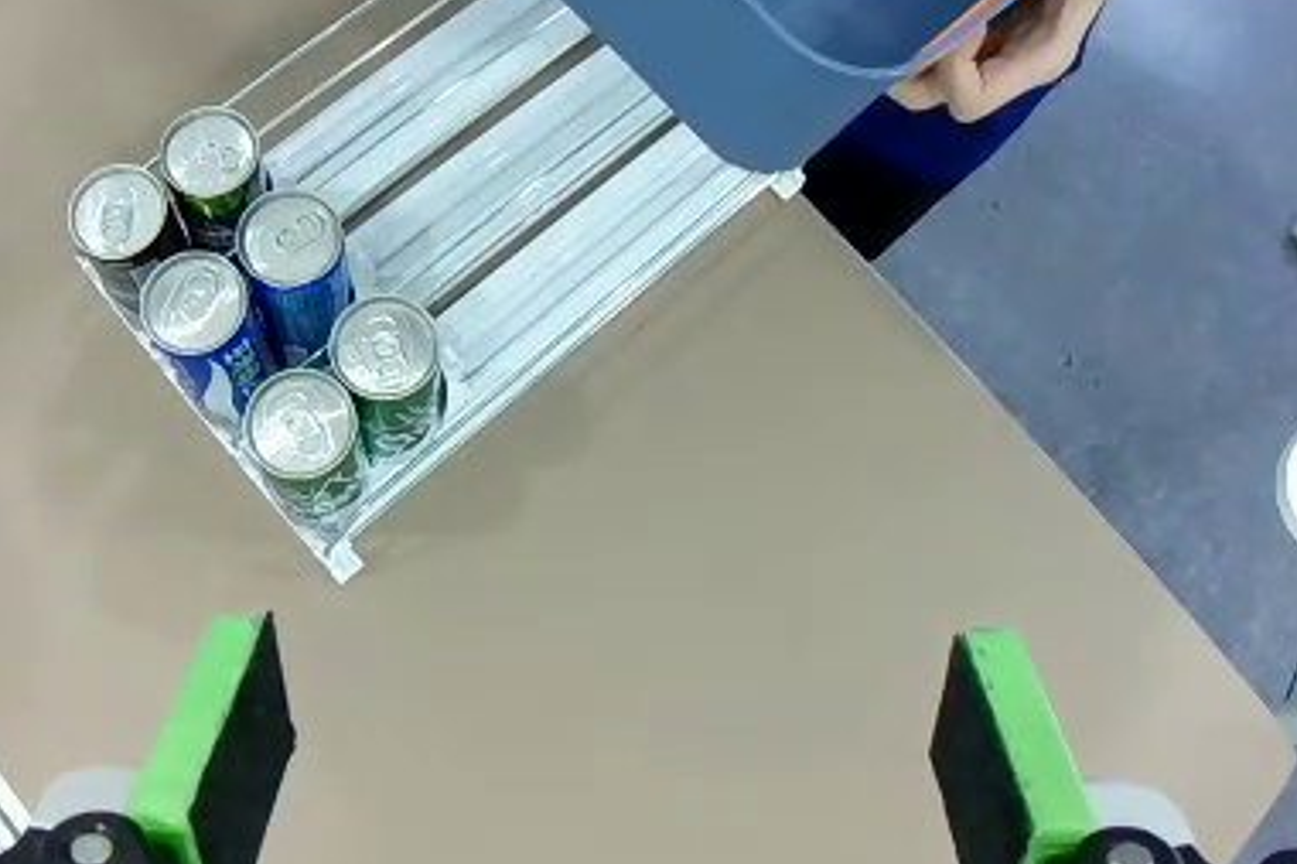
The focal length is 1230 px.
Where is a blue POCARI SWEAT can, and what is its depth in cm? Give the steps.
Pixel: (196, 312)
Opposite edges: (169, 361), (247, 305)
Apparent span = √((247 - 169)² + (361 - 305)²) = 96 px
Actual span ≈ 4.6 cm
Distance from the camera = focal length · actual span / apparent span = 1230 · 4.6 / 96 = 58.9 cm
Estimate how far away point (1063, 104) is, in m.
1.93
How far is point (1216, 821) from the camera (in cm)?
66.4
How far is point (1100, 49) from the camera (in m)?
1.98
